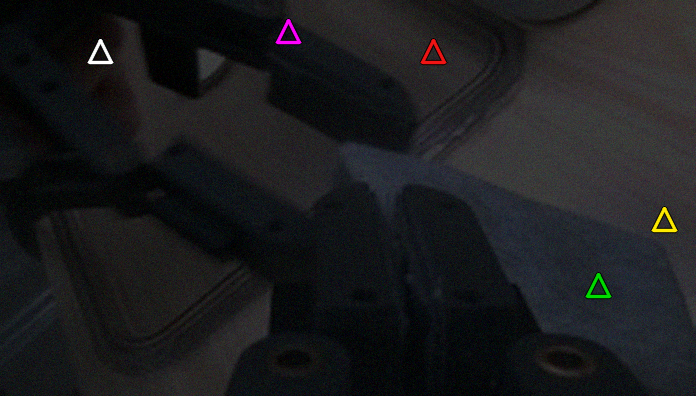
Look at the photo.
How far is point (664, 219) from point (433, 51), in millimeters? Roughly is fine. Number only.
124
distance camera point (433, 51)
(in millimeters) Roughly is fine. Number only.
296
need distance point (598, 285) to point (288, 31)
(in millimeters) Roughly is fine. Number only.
93
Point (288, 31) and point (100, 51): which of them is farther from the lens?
point (100, 51)
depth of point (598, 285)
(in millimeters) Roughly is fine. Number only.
134
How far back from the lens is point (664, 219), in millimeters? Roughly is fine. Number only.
207
